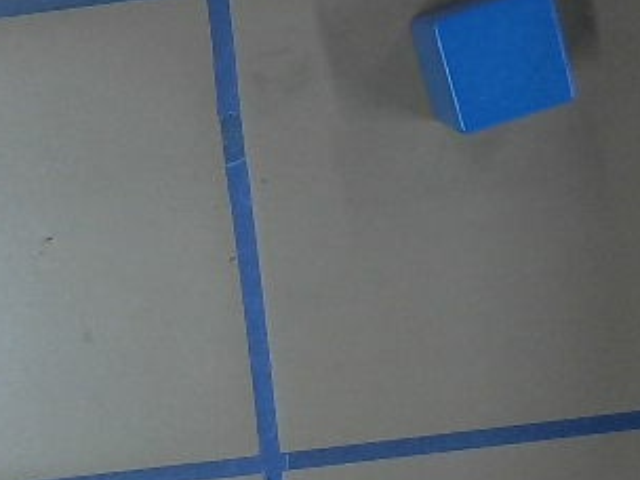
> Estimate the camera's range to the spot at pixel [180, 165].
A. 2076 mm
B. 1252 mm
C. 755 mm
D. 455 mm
D. 455 mm
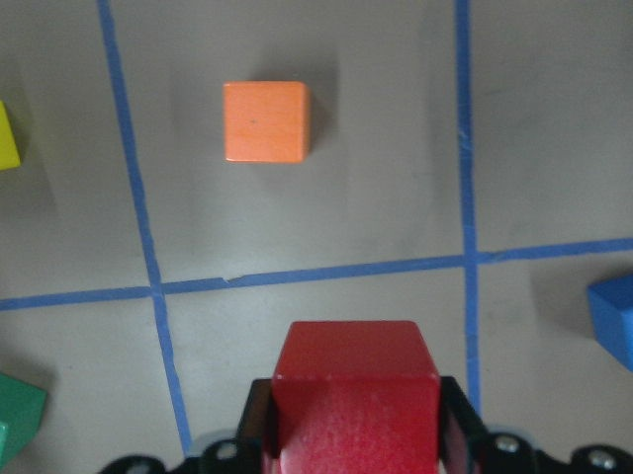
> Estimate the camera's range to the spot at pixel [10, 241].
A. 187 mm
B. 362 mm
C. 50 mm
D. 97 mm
B. 362 mm
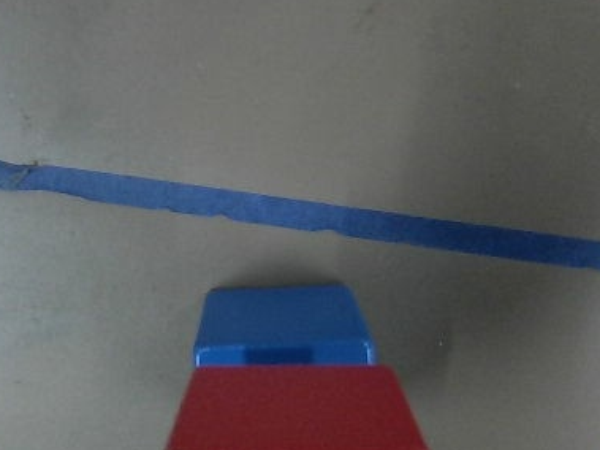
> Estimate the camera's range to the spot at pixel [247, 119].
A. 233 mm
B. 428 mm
A. 233 mm
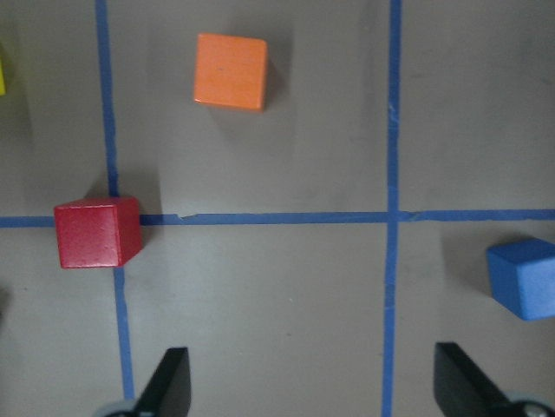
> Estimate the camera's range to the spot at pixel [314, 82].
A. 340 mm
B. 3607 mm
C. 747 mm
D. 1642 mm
A. 340 mm
